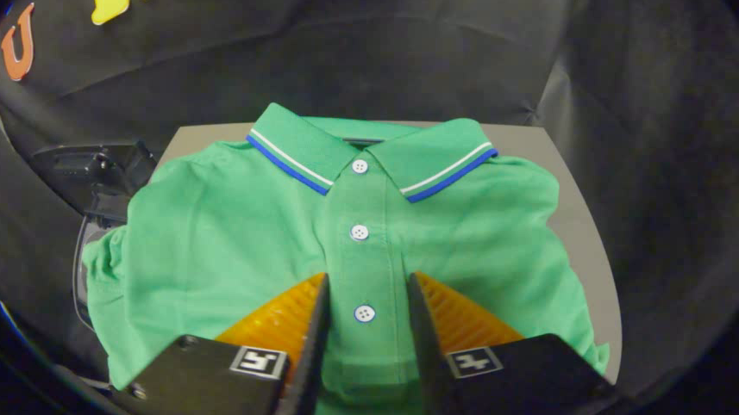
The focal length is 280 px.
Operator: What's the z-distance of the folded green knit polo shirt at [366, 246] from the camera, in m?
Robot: Its depth is about 0.136 meters.
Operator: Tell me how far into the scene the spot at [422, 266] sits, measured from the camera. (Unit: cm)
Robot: Roughly 13.2 centimeters from the viewpoint.
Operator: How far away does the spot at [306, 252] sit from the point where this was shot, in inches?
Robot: Maybe 5.5 inches.
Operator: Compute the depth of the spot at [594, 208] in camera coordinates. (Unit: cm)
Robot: The camera is 41.2 centimeters from the spot at [594, 208].
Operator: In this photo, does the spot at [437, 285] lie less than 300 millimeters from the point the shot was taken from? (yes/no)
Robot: yes
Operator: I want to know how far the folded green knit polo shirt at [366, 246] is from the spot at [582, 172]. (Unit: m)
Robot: About 0.522 meters, straight-line.
